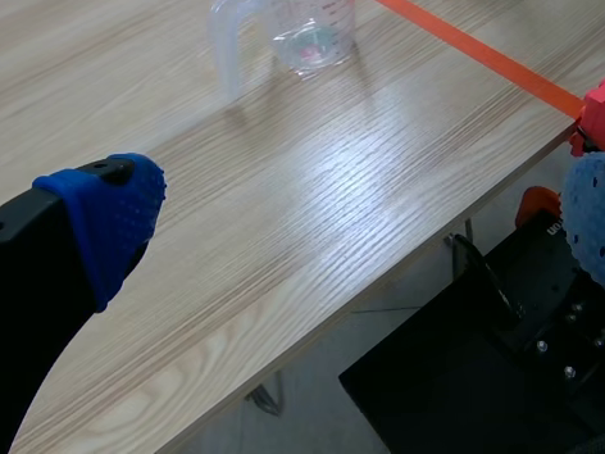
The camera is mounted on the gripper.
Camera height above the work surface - 28 cm
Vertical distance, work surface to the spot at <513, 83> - 0 cm
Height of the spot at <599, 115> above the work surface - 2 cm
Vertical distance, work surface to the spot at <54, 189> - 22 cm
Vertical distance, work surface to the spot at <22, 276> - 22 cm
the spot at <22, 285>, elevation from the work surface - 22 cm
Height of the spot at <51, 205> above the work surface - 23 cm
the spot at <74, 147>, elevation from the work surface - 0 cm
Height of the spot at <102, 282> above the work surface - 21 cm
